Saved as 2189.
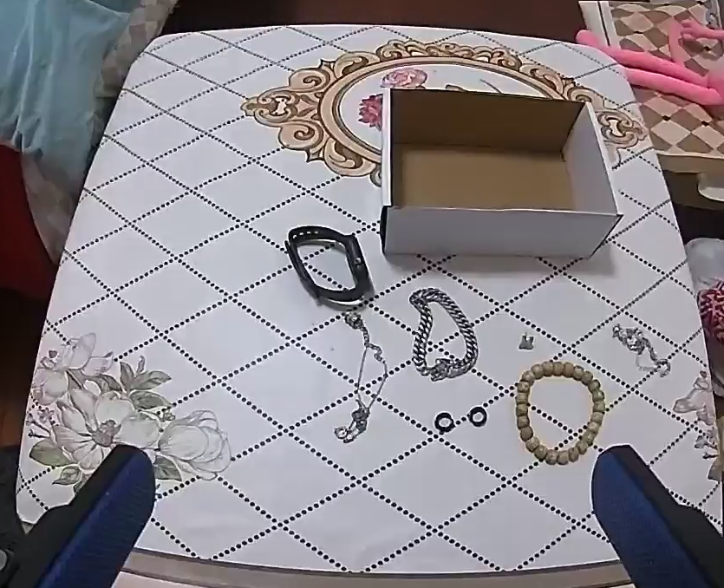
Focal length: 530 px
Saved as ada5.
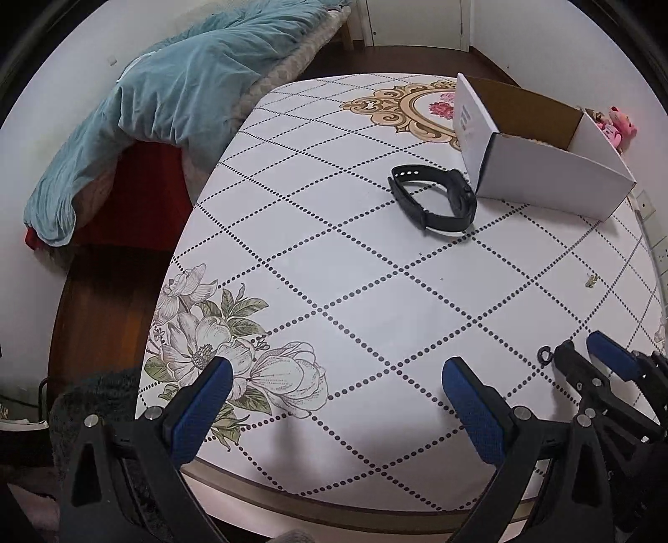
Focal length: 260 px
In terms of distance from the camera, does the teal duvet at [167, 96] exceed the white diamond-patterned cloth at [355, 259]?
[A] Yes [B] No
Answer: [A] Yes
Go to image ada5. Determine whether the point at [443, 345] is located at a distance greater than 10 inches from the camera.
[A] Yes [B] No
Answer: [B] No
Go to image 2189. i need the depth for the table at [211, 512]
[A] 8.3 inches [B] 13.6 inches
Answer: [B] 13.6 inches
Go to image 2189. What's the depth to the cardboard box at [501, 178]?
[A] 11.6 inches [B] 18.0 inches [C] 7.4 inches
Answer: [B] 18.0 inches
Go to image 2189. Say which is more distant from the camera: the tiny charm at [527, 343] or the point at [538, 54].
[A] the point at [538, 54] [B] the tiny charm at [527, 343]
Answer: [A] the point at [538, 54]
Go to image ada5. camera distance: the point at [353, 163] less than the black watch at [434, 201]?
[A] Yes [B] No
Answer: [B] No
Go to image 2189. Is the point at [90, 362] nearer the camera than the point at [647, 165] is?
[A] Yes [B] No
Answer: [A] Yes
